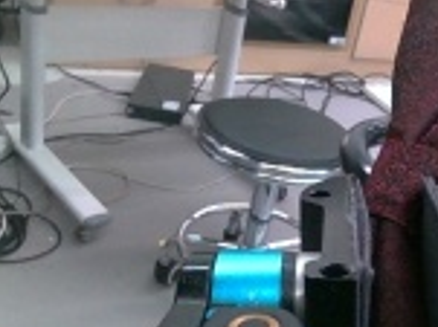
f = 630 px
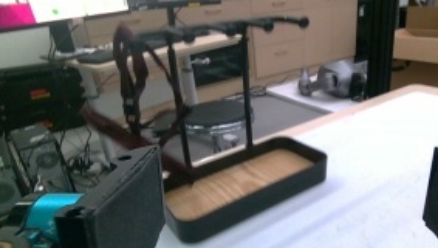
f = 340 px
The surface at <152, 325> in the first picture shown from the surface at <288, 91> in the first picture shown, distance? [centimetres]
Measured point to point, the surface at <152, 325> in the first picture shown and the surface at <288, 91> in the first picture shown are 153 centimeters apart.

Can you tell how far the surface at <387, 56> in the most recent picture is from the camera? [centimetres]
The distance between the camera and the surface at <387, 56> in the most recent picture comes out to 141 centimeters.

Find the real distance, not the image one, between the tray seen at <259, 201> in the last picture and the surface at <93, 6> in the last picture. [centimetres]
Between the tray seen at <259, 201> in the last picture and the surface at <93, 6> in the last picture, the distance is 156 centimeters.

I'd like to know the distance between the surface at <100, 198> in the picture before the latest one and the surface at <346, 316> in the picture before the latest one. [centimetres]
In the real scene, the surface at <100, 198> in the picture before the latest one and the surface at <346, 316> in the picture before the latest one are separated by 167 centimeters, point to point.

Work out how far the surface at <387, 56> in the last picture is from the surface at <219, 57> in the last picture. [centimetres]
Taking depth into account, the surface at <387, 56> in the last picture and the surface at <219, 57> in the last picture are 166 centimeters apart.

